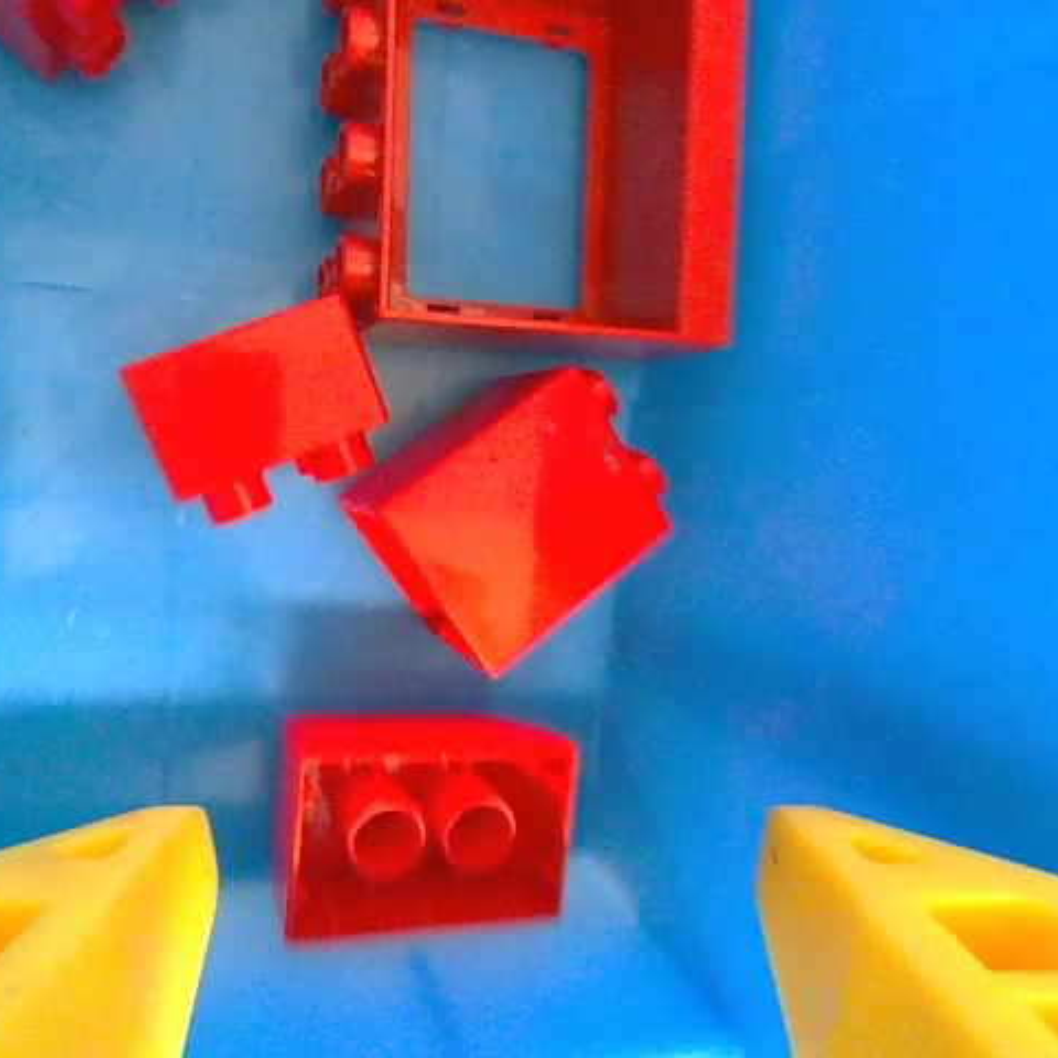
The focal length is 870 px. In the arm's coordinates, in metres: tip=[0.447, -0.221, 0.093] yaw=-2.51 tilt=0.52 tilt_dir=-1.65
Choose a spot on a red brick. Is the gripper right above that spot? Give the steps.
Red brick: at (426, 823)
Going straight down, the gripper lands at: (376, 726)
Offset right in the image ≈ 0.007 m
Offset up in the image ≈ -0.015 m
Image right, in the arm's axes = (cos(yaw), sin(yaw)) = (cos(-2.51), sin(-2.51)) = (-0.807, -0.590)
Image up, in the arm's axes = (-sin(yaw), cos(yaw)) = (0.590, -0.807)
Move = offset right × image right + offset up × image up = 0.007 × (-0.807, -0.590) + (-0.015) × (0.590, -0.807) = (-0.014, 0.008) m
Goal = tip + move = (0.447, -0.221) + (-0.014, 0.008) = (0.433, -0.213) m
Length of the move = √((-0.014)² + 0.008²) = 0.016 m
Lined up (within 0.02 m)? 0.016 < 0.02, so yes
